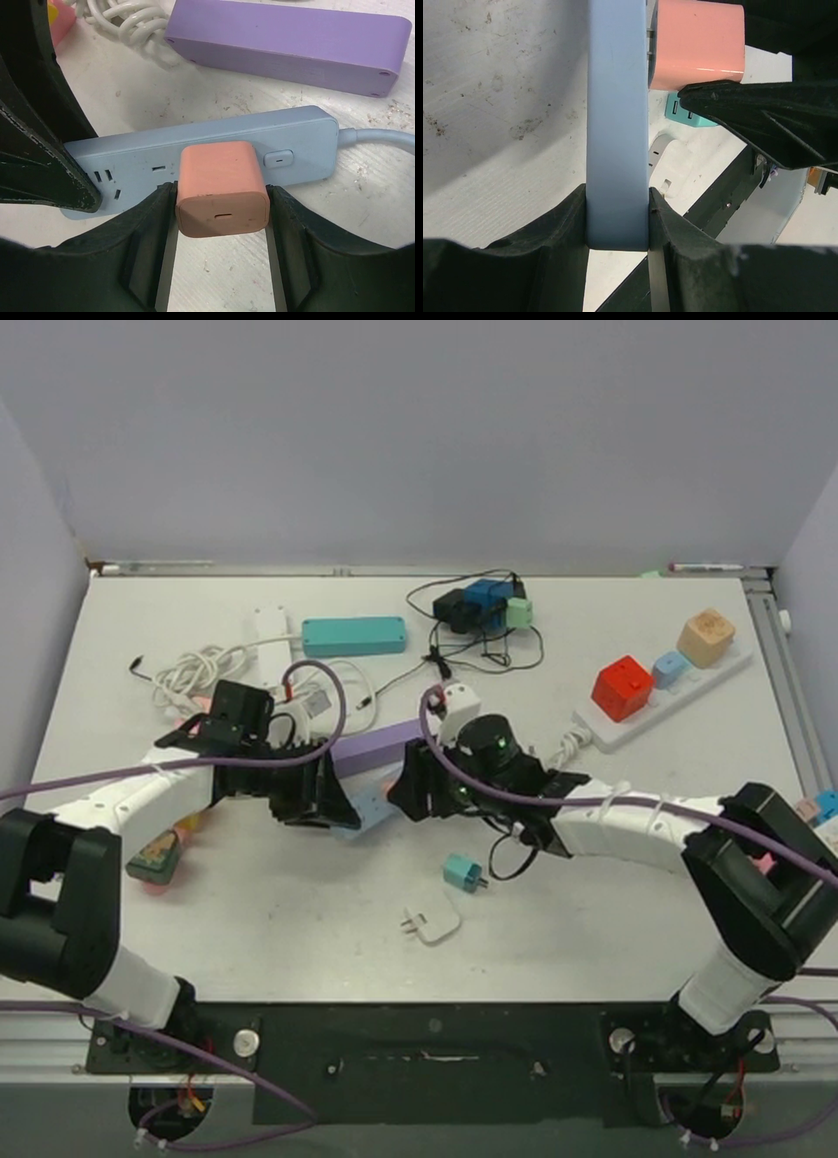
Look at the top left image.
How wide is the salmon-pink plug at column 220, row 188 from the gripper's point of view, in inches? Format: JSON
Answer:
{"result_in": 1.5}
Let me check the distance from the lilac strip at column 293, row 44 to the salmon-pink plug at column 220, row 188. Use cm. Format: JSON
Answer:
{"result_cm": 10.2}
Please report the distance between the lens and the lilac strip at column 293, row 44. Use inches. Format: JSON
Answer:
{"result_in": 6.6}
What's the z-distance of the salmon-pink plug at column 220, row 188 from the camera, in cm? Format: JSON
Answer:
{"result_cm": 12.3}
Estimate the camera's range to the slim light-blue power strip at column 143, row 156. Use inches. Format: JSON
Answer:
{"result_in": 6.2}
